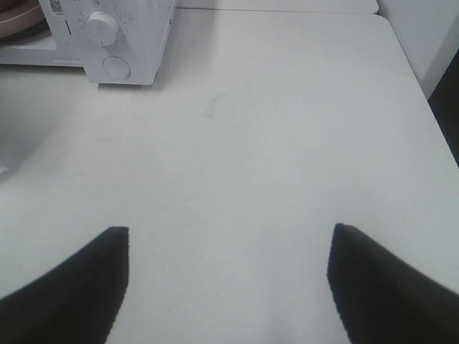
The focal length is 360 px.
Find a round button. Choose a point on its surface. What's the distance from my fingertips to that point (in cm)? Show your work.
Where the fingertips would meet: at (229, 251), depth ≈ 12.0 cm
Round button: at (102, 26), depth ≈ 42.6 cm
Ahead = object depth − fingertip depth = 42.6 − 12.0 = 30.6 cm
Right of the fingertips ≈ -14.9 cm
Down from the fingertips ≈ -18.7 cm
Distance = √(ahead² + right² + down²) = √(30.6² + (-14.9)² + (-18.7)²) = 38.8 cm
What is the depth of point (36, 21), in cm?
52.3
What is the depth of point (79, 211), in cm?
39.9
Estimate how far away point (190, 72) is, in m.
0.56
